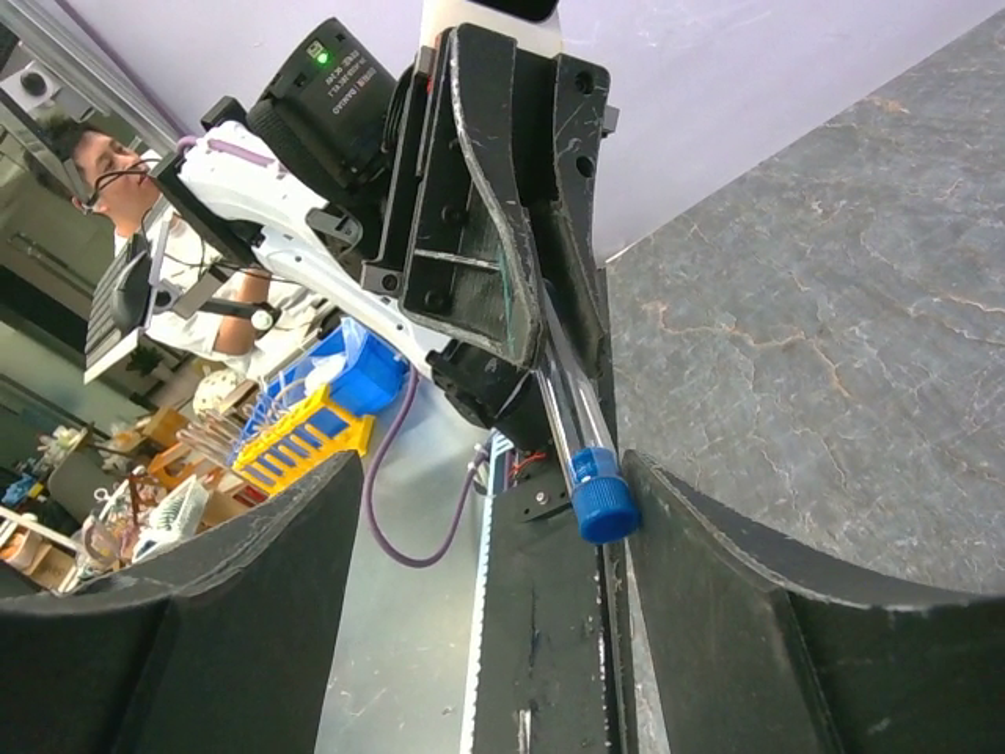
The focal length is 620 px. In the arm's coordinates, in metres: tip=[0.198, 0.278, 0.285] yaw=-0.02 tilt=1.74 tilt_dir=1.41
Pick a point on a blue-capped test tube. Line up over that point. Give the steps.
Blue-capped test tube: pixel (605, 509)
Spot straight below the gripper: below the image
Offset right in the image ≈ 0.024 m
Offset up in the image ≈ -0.024 m (as if seen from straight overhead; perspective puts the point's pixel above the landing spot)
Image right, in the arm's axes = (cos(yaw), sin(yaw)) = (cos(-0.02), sin(-0.02)) = (1.000, -0.020)
Image up, in the arm's axes = (-sin(yaw), cos(yaw)) = (0.020, 1.000)
Move = offset right × image right + offset up × image up = 0.024 × (1.000, -0.020) + (-0.024) × (0.020, 1.000) = (0.024, -0.024) m
New position = tip + move = (0.198, 0.278) + (0.024, -0.024) = (0.222, 0.254) m
Distance to move = √(0.024² + (-0.024)²) = 0.034 m
Lined up before the move (within 0.02 m)? 0.034 ≥ 0.02, so no
